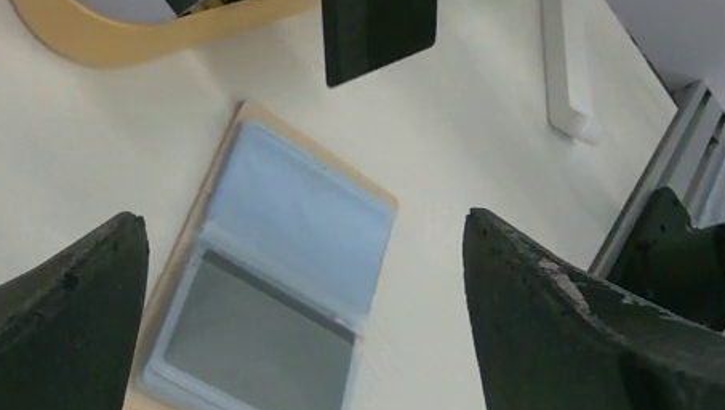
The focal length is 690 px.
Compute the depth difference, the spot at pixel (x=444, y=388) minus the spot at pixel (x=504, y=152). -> -3.9 in.
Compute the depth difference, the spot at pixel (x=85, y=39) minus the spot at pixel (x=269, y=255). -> -1.7 in.
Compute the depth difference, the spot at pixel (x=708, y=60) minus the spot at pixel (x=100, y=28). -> 18.2 in.
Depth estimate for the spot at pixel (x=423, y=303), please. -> 15.1 in.
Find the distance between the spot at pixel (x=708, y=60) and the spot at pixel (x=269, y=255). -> 23.5 in.
